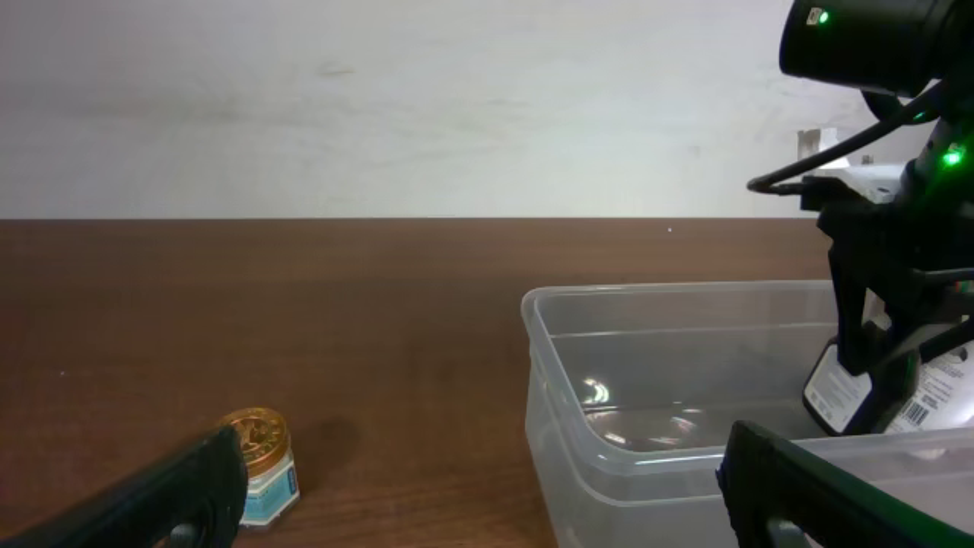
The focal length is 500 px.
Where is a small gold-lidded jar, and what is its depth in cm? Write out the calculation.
Location: (259, 423)
Endpoints: (249, 408), (273, 519)
Size in the image = √((273 - 249)² + (519 - 408)²) = 114 px
Physical size ≈ 6.0 cm
Depth = focal length · physical size / size in the image = 500 · 6.0 / 114 = 26.3 cm
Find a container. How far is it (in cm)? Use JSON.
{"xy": [667, 360], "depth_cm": 33.2}
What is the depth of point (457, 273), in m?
0.509
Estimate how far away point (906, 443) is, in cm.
20.5
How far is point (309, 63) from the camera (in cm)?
52.2
